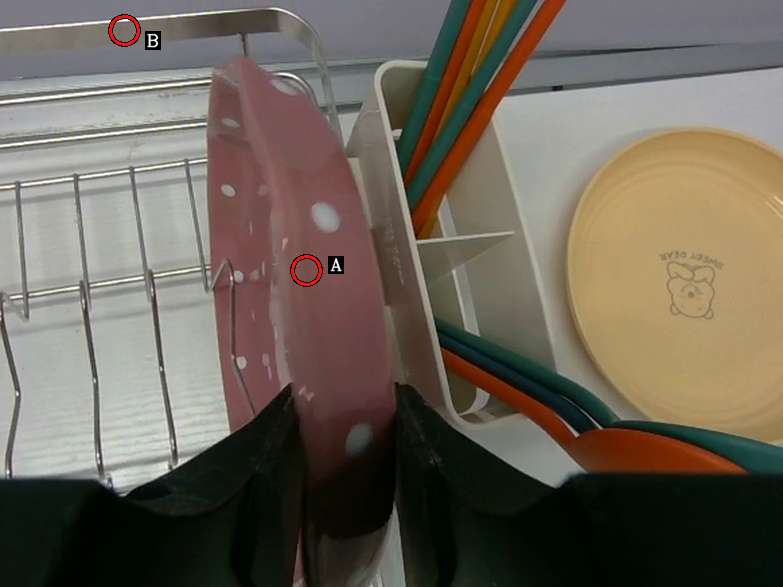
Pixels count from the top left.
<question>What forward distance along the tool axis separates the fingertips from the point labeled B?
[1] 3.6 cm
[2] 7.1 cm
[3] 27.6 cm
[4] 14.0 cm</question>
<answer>4</answer>
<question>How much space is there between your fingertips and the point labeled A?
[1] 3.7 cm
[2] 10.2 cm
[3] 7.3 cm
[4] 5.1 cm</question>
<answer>4</answer>
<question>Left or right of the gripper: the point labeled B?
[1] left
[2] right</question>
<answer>1</answer>
